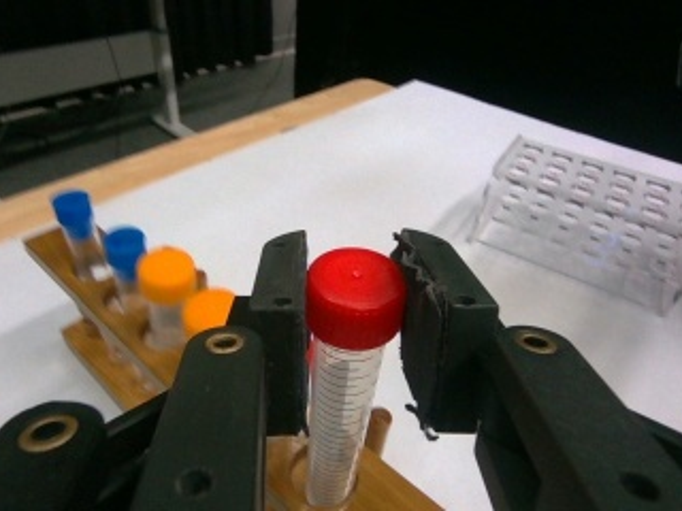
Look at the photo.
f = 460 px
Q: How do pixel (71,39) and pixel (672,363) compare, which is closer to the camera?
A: Pixel (672,363).
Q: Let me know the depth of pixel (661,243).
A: 33.8 cm.
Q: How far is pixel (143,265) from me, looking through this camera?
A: 16.7 cm.
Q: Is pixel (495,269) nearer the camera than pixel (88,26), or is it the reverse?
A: Pixel (495,269).
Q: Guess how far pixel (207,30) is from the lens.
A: 229.2 cm.
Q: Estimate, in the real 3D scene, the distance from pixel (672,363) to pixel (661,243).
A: 8.2 cm.
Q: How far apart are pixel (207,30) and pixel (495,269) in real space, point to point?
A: 236.4 cm.
